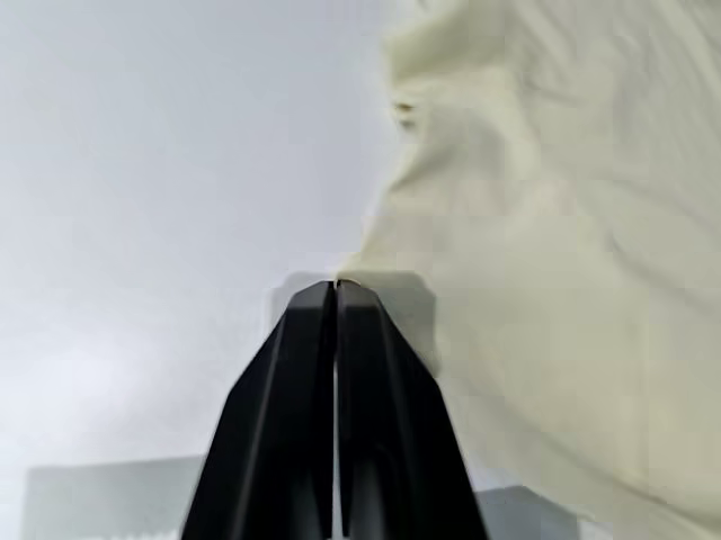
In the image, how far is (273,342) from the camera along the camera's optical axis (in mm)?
70

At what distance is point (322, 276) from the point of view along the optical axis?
108 mm

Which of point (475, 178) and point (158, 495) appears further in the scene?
point (475, 178)

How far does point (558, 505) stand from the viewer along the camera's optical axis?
10.4cm

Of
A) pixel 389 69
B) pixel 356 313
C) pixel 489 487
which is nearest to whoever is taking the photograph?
pixel 356 313

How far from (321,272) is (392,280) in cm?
2.3

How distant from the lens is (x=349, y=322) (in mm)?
73

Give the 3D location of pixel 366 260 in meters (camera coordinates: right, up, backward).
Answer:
(0.002, 0.008, -0.109)

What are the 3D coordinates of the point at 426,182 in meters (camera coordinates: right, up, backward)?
(0.024, 0.037, -0.121)

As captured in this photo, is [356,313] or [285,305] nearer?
[356,313]

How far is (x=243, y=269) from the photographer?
0.10 meters

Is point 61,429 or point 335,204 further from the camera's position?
point 335,204

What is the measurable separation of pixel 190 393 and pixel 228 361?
1.2 cm

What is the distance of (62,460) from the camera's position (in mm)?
81

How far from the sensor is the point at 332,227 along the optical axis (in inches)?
4.38

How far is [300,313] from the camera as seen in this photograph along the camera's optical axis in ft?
0.24

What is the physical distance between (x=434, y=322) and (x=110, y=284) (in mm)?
94

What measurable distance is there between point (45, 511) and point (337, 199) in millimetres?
111

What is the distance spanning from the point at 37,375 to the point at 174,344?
0.102 ft

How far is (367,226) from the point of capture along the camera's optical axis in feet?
0.37

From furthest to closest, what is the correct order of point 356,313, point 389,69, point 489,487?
1. point 389,69
2. point 489,487
3. point 356,313

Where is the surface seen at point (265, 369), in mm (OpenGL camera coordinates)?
(-18, -16, -65)
